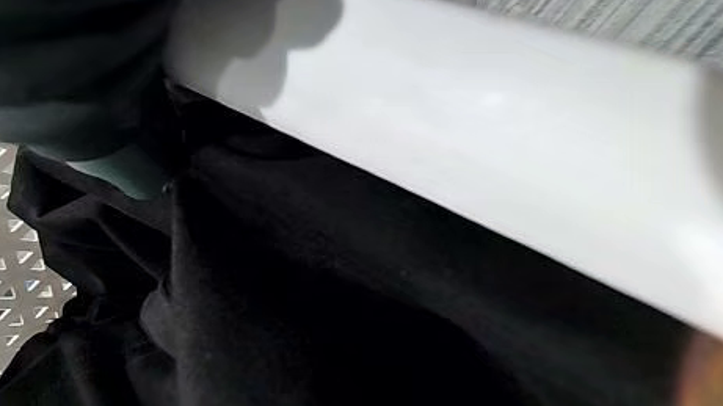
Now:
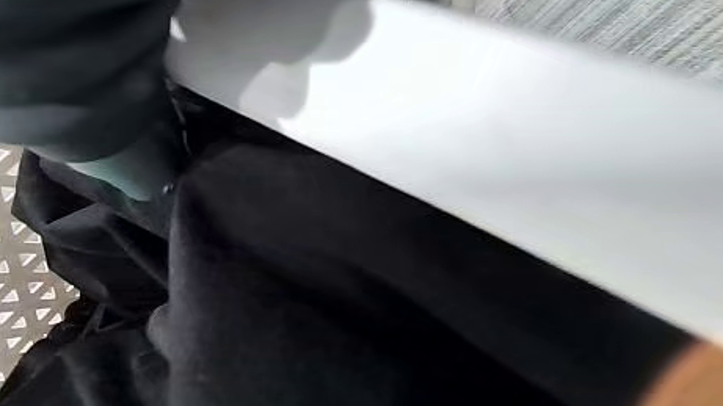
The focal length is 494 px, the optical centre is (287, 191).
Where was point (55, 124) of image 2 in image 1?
on the gripper
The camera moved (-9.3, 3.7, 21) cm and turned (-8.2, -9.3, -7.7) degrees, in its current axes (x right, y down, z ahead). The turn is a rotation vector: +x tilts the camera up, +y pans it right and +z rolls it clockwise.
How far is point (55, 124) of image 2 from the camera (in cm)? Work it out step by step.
Match in image 1: it moves with the camera, so can't triangulate
Estimated depth ≈ 7.2 cm
